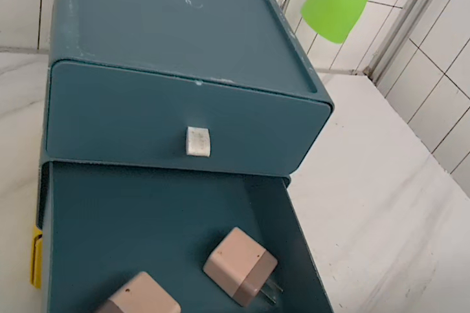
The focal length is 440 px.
How wide do my fingers need to spread to hold the pinkish-beige plug at (239, 266) in centimetres?
5.3 cm or so.
Is the pinkish-beige plug at (239, 266) farther from the camera than the blue drawer at (174, 45), or is it the other way around?
The pinkish-beige plug lies farther out.
